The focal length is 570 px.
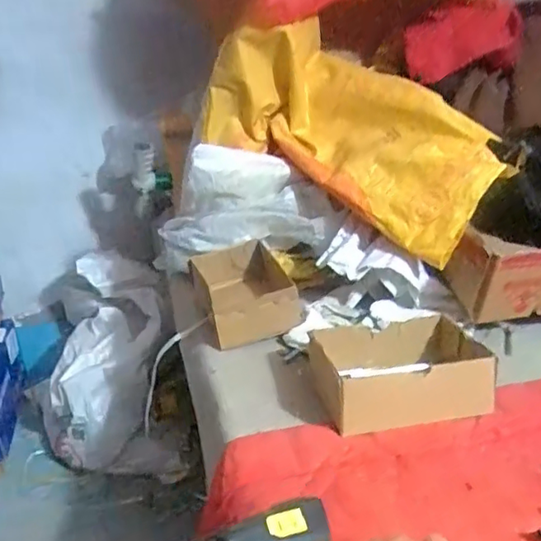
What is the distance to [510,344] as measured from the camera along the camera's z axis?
2.611 ft

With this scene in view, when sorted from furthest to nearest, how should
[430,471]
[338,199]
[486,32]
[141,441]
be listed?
[141,441] → [486,32] → [338,199] → [430,471]

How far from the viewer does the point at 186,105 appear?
1.16m

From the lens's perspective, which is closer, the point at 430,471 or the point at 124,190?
the point at 430,471

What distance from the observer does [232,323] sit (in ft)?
2.58

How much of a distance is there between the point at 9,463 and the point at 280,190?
77.2 cm

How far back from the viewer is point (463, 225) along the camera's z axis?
2.468 ft

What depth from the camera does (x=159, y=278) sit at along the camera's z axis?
117.9 cm

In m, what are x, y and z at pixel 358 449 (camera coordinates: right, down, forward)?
(0.091, 0.186, 0.596)

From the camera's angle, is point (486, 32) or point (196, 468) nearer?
point (486, 32)

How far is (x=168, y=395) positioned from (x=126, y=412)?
0.358 ft

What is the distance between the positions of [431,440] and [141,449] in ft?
2.33

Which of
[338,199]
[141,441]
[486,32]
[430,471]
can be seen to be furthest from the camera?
[141,441]

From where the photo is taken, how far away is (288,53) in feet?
3.01

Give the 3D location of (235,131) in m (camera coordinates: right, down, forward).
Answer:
(-0.062, -0.246, 1.017)

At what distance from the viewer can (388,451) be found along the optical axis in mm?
587

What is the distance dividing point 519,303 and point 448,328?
4.61 inches

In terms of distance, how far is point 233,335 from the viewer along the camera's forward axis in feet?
2.61

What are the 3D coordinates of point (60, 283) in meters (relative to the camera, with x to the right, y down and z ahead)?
(-0.510, 0.031, 1.393)

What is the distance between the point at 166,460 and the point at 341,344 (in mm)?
613

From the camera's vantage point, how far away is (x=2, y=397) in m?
1.14

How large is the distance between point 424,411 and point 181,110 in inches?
31.31

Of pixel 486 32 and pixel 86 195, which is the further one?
pixel 86 195
